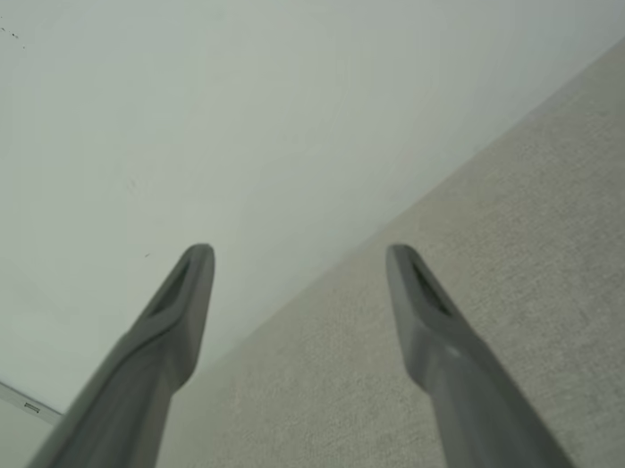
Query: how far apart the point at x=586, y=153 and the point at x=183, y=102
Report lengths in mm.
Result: That's roughly 496 mm.
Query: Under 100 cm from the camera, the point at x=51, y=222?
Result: yes
